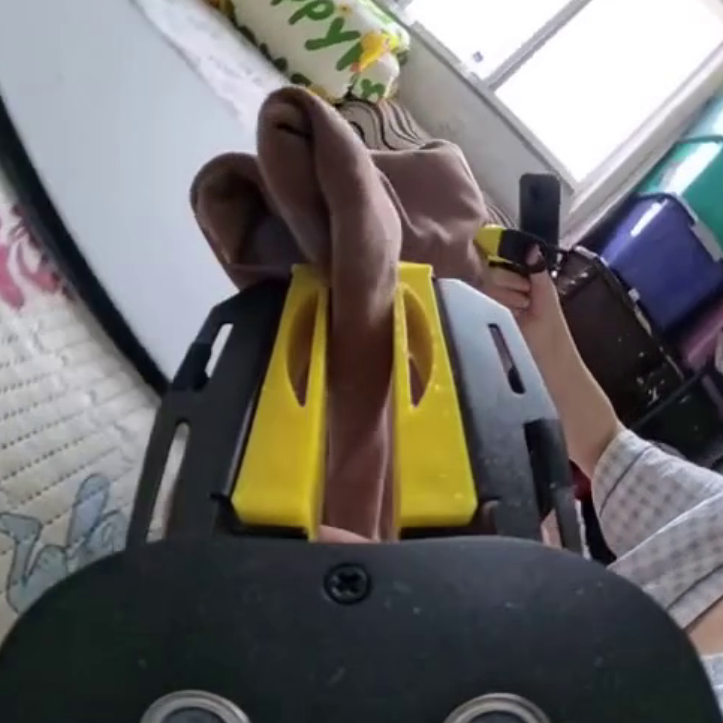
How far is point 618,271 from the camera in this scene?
1245 mm

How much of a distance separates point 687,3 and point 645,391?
196.5 cm

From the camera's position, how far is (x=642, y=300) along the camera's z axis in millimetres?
1245

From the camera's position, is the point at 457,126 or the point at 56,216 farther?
the point at 457,126

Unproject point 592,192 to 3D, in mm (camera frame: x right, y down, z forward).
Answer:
(968, -651, 1486)

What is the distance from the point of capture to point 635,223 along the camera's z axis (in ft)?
4.24

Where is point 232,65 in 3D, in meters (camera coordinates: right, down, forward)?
(-0.314, -0.683, 0.795)

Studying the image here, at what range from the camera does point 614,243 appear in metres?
1.34

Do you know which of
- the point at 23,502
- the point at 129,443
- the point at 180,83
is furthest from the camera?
the point at 180,83

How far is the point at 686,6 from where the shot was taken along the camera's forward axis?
3.950 feet

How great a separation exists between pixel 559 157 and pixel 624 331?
987mm

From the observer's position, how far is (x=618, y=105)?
60.89 inches

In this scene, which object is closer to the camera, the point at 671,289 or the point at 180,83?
the point at 180,83

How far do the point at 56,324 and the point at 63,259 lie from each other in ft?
0.17

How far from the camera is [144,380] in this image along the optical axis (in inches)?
9.39

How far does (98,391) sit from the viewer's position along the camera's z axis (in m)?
0.21

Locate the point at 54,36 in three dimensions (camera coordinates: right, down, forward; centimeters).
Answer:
(-37.2, -35.3, 31.0)

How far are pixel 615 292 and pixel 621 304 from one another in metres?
0.05

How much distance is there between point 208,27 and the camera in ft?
2.86

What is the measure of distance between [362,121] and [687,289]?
136.5 cm

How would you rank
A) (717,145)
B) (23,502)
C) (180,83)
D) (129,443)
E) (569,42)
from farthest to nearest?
(569,42)
(717,145)
(180,83)
(129,443)
(23,502)

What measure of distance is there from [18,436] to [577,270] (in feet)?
4.76

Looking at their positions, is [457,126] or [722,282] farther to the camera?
[457,126]
